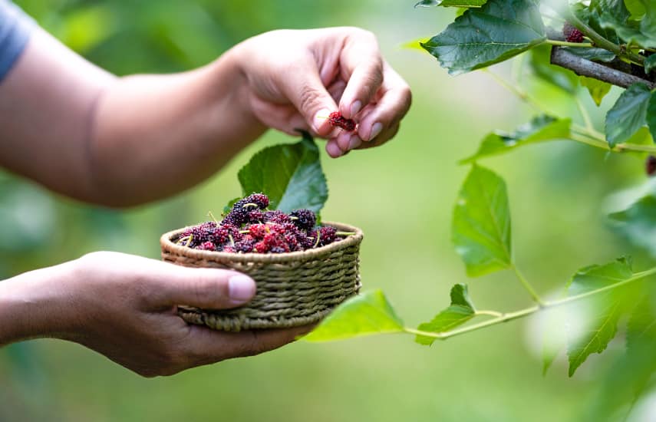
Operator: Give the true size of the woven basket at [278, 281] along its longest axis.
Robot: Probably 13.1 centimetres.
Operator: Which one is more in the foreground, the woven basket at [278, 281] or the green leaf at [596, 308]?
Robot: The green leaf is closest.
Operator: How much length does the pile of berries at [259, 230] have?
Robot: close to 13.1 centimetres
